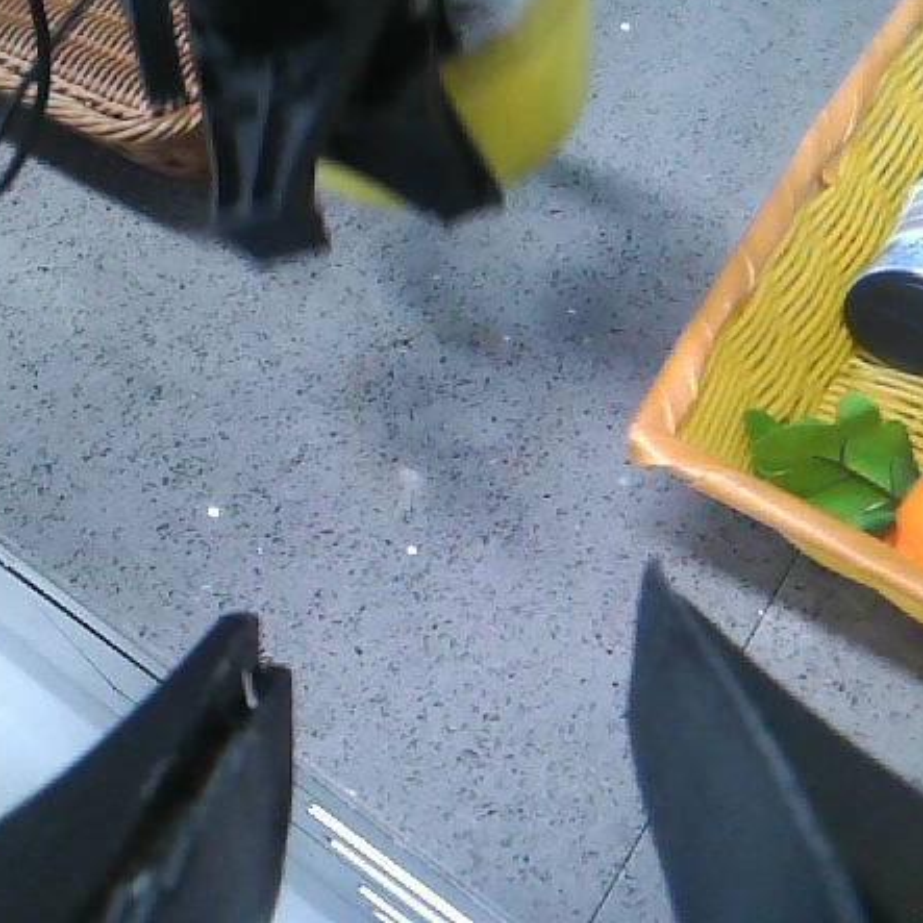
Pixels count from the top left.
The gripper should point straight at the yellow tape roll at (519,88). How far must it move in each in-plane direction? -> 20mm to the right and 51mm up.
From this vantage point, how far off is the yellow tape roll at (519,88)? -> 294mm.
